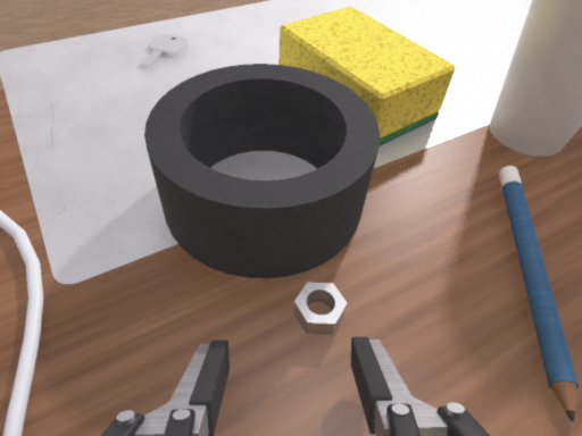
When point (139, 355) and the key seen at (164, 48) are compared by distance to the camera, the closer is point (139, 355).
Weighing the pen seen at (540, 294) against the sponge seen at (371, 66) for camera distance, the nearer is the pen.
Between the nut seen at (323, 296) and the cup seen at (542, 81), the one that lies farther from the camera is the cup.
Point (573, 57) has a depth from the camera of 21.5 cm.
